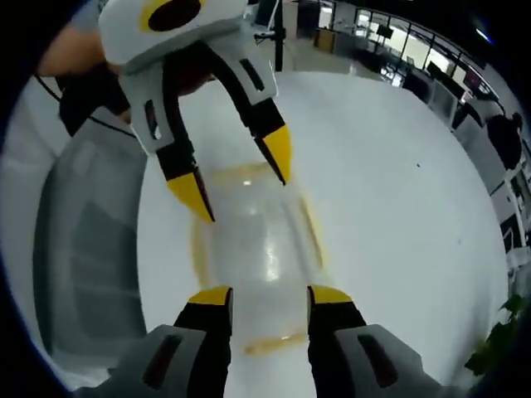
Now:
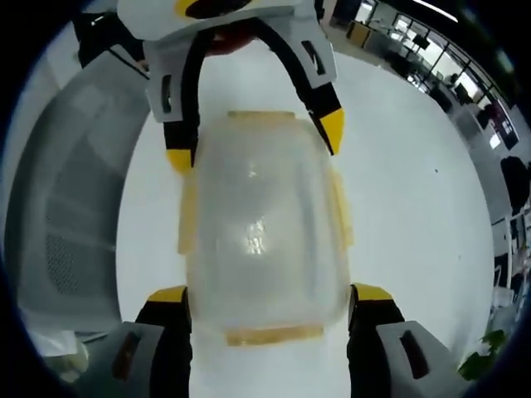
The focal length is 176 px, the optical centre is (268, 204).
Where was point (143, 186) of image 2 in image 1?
[154, 232]
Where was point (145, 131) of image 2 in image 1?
[145, 181]
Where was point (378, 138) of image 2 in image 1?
[354, 144]
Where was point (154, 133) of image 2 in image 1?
[153, 180]
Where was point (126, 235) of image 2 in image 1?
[148, 275]
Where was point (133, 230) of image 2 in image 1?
[153, 270]
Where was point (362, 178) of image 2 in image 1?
[343, 187]
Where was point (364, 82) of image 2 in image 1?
[334, 89]
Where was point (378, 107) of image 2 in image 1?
[351, 111]
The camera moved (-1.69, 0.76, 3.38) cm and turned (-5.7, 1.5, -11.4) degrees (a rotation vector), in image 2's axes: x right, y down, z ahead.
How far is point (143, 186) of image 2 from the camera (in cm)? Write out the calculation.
Same point in image 1: (154, 232)
Lens distortion: too large to triangulate
Depth ≈ 18.5 cm
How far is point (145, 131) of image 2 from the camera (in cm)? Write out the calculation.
Same point in image 1: (145, 181)
Lens distortion: too large to triangulate
Depth ≈ 21.5 cm
